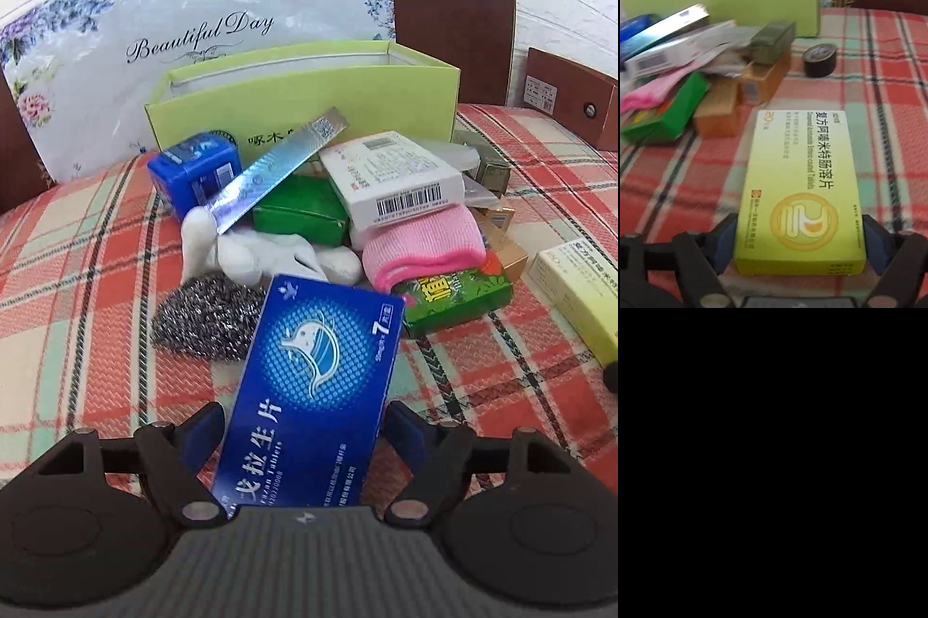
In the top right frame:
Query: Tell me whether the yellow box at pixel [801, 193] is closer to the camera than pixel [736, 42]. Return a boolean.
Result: True
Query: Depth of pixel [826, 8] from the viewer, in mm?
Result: 416
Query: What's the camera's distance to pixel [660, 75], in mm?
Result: 227
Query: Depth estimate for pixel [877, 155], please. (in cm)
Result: 20.1
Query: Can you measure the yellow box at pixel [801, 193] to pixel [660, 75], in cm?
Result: 16.6
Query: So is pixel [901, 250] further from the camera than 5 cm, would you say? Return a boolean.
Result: True
